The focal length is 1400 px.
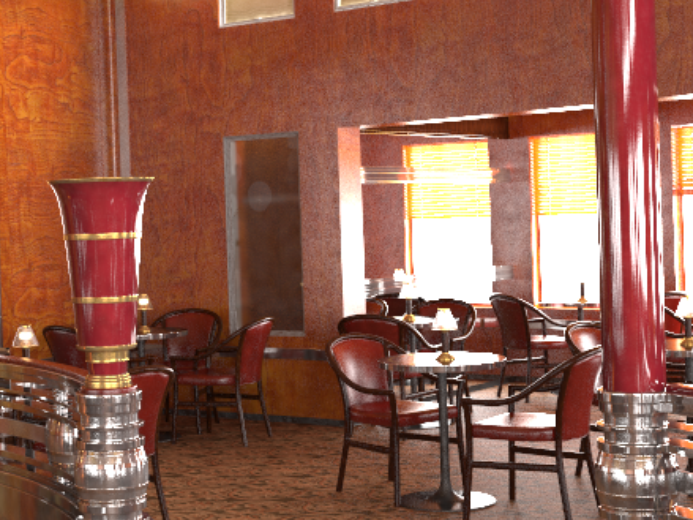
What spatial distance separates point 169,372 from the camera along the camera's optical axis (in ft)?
20.9

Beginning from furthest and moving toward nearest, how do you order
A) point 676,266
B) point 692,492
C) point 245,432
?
point 676,266 → point 245,432 → point 692,492

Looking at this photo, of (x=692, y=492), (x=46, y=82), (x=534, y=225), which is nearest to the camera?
(x=692, y=492)

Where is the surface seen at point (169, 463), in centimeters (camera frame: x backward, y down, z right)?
(-838, 122, -106)

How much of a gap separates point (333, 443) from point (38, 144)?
2895mm

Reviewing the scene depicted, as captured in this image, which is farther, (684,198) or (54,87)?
(684,198)

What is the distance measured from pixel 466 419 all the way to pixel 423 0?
3431mm

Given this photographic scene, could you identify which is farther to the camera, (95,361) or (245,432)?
(245,432)

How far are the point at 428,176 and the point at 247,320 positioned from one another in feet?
6.11

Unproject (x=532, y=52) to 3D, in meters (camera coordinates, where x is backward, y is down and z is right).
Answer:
(-8.60, -1.26, 1.12)

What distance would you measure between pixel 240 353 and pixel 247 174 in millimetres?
1655

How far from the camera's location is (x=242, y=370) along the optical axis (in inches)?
354

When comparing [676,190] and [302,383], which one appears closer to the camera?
[302,383]

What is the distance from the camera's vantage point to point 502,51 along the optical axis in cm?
875

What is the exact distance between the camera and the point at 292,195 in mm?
9880

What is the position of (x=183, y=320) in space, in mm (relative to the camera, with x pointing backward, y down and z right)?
(-10078, 434, -1177)

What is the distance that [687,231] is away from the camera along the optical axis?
11.1 m

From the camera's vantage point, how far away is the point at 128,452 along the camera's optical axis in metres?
4.98

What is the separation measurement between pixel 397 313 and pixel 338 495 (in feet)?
10.7

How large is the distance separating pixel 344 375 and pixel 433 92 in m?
2.56

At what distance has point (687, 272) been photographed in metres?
11.1

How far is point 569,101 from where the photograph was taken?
843cm

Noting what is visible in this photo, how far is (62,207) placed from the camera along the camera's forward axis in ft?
16.3
